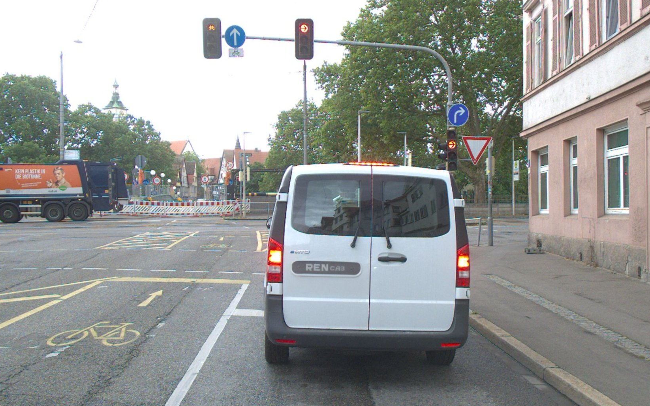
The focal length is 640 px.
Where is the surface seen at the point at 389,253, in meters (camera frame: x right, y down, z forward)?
(0.55, 0.41, 5.42)

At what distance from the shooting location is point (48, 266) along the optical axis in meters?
13.5

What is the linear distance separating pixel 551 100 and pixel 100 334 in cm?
1354

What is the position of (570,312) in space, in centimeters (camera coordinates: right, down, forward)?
(346, 148, 893)

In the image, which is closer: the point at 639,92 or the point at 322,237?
the point at 322,237

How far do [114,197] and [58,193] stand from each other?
3.21m

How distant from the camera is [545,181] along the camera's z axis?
18.9 m

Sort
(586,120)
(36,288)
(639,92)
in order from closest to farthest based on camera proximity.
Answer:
(36,288) → (639,92) → (586,120)

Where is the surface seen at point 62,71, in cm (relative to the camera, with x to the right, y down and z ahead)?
(-1873, -900, 4603)

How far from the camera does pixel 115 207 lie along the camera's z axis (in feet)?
131

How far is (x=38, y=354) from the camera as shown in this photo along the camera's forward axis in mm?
6436

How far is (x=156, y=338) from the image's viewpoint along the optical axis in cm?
717

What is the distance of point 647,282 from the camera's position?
37.1ft

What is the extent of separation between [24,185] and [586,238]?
111ft

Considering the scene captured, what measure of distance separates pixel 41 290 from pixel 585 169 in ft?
38.4

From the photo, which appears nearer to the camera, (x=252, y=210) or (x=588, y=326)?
(x=588, y=326)

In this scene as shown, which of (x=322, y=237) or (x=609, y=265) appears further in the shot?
(x=609, y=265)

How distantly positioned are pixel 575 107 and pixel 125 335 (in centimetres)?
1197

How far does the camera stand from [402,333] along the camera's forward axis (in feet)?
17.7

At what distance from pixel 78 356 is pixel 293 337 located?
2.41 metres

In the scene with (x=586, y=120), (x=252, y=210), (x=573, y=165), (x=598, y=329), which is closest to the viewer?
(x=598, y=329)

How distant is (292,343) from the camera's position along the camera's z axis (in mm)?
5157

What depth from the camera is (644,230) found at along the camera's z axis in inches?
464
